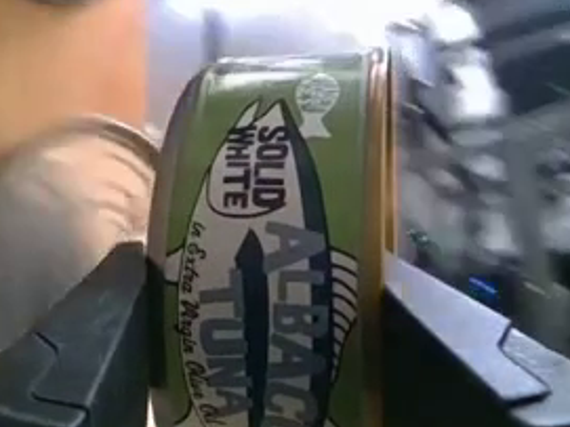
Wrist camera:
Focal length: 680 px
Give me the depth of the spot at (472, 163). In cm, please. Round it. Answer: Along the camera's viewing axis, the spot at (472, 163) is 330 cm out.
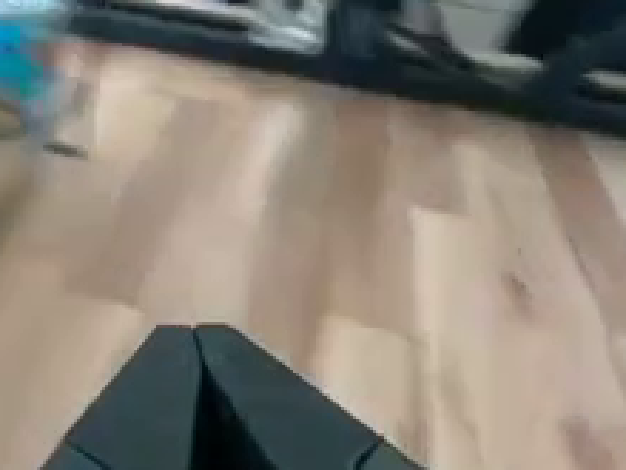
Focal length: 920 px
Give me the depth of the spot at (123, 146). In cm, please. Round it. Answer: Along the camera's viewing axis, the spot at (123, 146) is 58 cm out.
